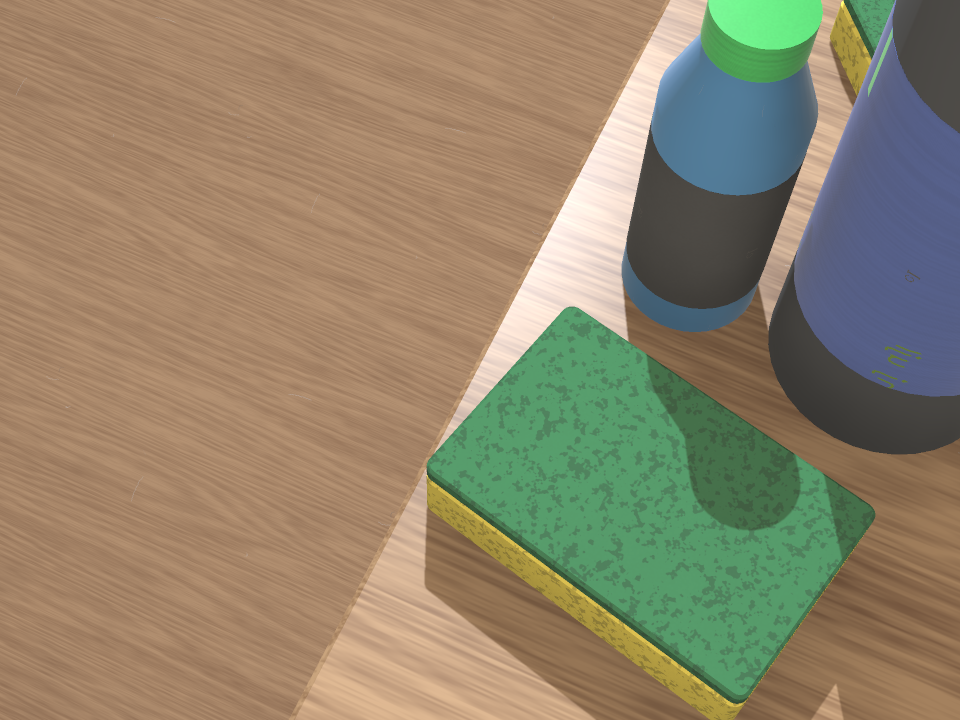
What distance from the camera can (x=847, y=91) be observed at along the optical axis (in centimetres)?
53.9

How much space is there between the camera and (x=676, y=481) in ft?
1.405

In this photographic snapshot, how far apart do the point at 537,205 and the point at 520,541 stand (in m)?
1.231

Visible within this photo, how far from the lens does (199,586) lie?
4.601 feet

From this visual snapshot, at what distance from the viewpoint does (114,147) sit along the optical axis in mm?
1650

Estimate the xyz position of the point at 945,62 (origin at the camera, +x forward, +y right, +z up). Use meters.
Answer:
(0.332, 0.105, 0.067)

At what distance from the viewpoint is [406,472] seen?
57.73 inches

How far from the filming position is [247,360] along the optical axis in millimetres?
1523

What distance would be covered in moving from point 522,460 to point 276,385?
1102 mm

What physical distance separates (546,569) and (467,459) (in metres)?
0.039

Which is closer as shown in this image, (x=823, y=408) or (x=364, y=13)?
(x=823, y=408)

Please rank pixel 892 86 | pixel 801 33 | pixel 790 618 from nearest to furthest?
pixel 892 86
pixel 801 33
pixel 790 618

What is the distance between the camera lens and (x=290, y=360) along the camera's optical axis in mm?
1524

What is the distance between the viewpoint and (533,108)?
66.70 inches

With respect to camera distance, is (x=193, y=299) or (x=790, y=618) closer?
(x=790, y=618)

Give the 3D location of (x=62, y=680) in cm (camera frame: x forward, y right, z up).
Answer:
(135.4, -38.4, -29.5)

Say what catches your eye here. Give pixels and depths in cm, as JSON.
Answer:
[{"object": "bottle", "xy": [721, 162], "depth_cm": 40.8}]

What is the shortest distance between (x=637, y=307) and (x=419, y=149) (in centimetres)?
119.7
